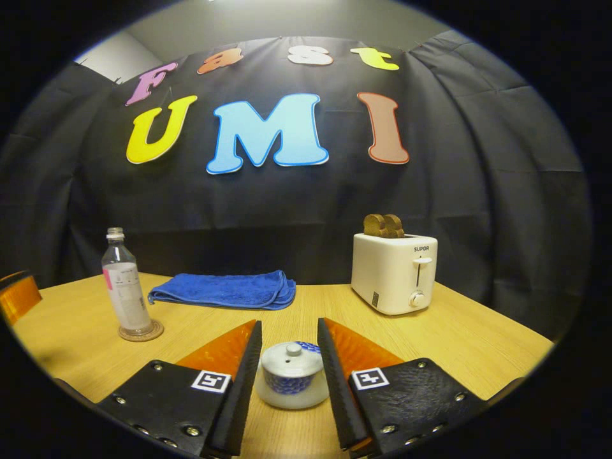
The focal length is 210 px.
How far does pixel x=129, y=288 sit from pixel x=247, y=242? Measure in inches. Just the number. 14.4
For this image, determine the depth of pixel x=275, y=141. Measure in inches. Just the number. 21.1
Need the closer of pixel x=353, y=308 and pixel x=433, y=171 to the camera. pixel x=353, y=308
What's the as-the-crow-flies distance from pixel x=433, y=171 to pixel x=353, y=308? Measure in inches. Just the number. 21.5
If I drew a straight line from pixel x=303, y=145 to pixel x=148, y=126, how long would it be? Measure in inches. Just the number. 23.5
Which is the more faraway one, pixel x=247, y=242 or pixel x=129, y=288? pixel x=247, y=242
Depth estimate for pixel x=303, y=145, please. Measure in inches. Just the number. 21.2
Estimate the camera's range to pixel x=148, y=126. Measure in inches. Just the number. 19.5
